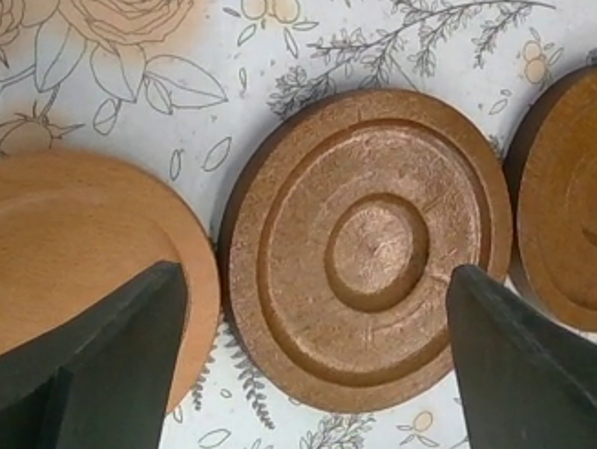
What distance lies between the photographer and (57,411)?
8.5 cm

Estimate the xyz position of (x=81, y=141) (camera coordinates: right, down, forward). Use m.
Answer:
(-0.060, -0.023, 0.197)

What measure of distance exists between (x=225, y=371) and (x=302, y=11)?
11.6 cm

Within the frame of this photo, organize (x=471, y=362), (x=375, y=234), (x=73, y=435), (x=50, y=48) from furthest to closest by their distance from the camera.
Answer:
(x=375, y=234), (x=50, y=48), (x=471, y=362), (x=73, y=435)

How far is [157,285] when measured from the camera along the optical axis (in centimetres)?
13.1

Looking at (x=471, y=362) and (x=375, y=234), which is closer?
(x=471, y=362)

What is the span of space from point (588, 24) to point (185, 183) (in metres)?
0.170

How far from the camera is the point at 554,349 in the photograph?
0.096 m

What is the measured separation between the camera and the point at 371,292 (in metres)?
0.240

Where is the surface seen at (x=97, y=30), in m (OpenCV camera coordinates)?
(-0.055, -0.053, 0.193)

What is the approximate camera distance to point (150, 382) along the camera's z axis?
128mm

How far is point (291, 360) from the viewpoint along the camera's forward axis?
22.9 centimetres

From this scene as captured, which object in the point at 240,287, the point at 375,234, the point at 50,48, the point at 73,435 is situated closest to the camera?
the point at 73,435

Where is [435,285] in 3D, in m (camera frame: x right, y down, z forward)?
(0.048, 0.021, 0.248)

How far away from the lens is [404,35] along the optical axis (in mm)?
234

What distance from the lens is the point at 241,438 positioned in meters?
0.237

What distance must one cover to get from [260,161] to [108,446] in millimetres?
120

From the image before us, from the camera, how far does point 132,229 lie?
0.201m

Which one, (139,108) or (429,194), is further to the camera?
(429,194)

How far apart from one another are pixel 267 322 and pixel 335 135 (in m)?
0.061

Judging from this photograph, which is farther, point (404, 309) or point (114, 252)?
point (404, 309)

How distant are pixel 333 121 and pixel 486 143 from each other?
0.061 metres

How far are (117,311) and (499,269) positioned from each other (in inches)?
6.87
